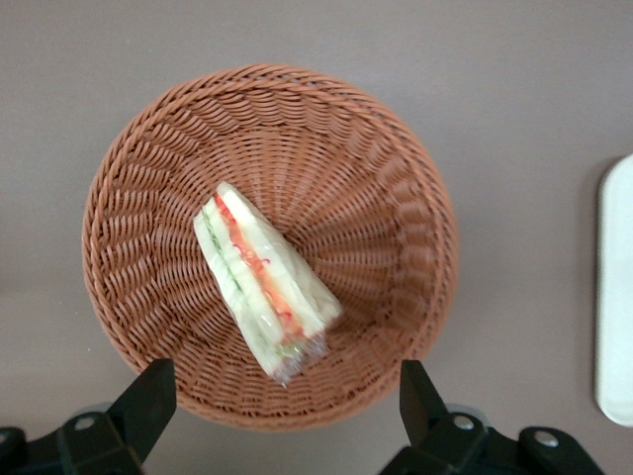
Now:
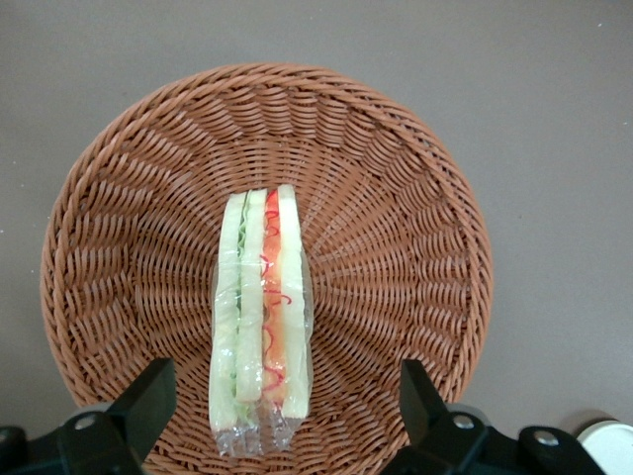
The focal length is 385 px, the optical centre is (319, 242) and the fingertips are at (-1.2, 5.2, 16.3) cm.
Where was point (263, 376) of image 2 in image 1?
[279, 321]
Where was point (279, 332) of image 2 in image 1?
[272, 286]
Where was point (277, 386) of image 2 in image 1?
[291, 321]
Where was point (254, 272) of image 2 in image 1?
[236, 259]
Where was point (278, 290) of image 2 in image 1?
[257, 259]
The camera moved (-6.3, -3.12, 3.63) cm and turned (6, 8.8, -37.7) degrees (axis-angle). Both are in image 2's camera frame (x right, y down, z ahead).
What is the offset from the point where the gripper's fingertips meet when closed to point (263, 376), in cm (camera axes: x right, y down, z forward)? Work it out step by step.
Same point in image 1: (279, 321)
Lens distortion: small
Without the rotation = (279, 321) rotated by (-6, -8.8, 37.7) degrees = (164, 301)
Parallax in x = 164 - 263 = -99 px
Pixels from centre = 164 - 319 = -155 px
Depth = (focal length × move right - pixels from centre × move ahead) / parallax = (385 × (-6.3) - (-155) × 3.63) / (-99) = (-2425.5 - (-562.65)) / (-99) = -1862.85 / (-99) = 18.8 cm
Right of the camera = (x - centre x) × depth / focal length = (263 - 319) × 18.8 / 385 = -2.7 cm
Down from the camera = (y - centre y) × depth / focal length = (376 - 242) × 18.8 / 385 = 6.5 cm
From the fingertips = (right, down, depth) - fingertips = (-2.7, 6.5, 18.8) - (-1.2, 5.2, 16.3) = (-1.5, 1.3, 2.5) cm
Between the fingers? no
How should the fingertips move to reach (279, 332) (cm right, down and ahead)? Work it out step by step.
Same point in image 1: (272, 286)
Lens distortion: small
Without the rotation = (272, 286) rotated by (-6, -8.8, 37.7) degrees = (182, 267)
Parallax in x = 182 - 279 = -97 px
Pixels from centre = 182 - 319 = -137 px
Depth = (focal length × move right - pixels from centre × move ahead) / parallax = (385 × (-6.3) - (-137) × 3.63) / (-97) = (-2425.5 - (-497.31)) / (-97) = -1928.19 / (-97) = 19.9 cm
Right of the camera = (x - centre x) × depth / focal length = (279 - 319) × 19.9 / 385 = -2.1 cm
Down from the camera = (y - centre y) × depth / focal length = (332 - 242) × 19.9 / 385 = 4.7 cm
From the fingertips = (right, down, depth) - fingertips = (-2.1, 4.7, 19.9) - (-1.2, 5.2, 16.3) = (-0.9, -0.5, 3.6) cm
Between the fingers? no
